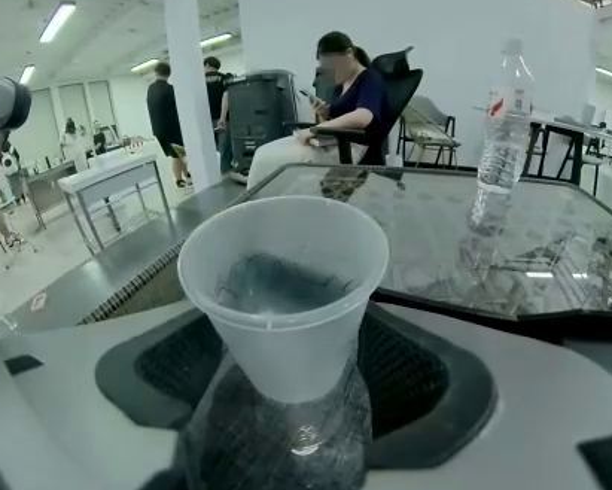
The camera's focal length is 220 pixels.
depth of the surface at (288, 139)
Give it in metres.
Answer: 1.159
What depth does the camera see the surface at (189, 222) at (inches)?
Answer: 61.6
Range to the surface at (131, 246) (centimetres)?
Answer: 135.8
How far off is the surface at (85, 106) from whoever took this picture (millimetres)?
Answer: 3504
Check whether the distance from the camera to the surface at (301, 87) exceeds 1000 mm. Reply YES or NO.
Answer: YES
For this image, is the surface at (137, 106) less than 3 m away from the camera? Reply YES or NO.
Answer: NO
